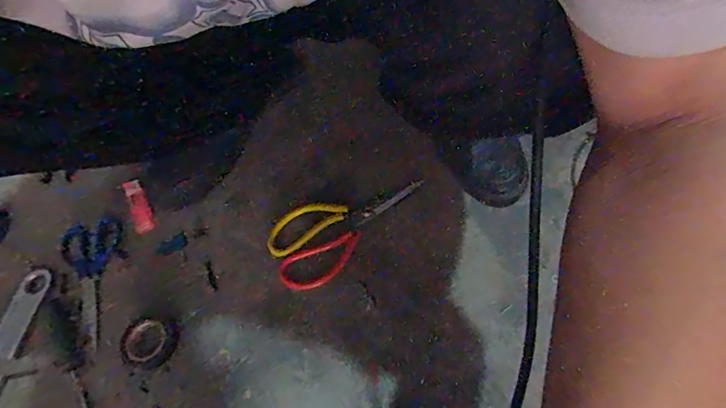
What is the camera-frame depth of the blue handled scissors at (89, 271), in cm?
55.6
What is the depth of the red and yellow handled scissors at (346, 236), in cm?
57.4
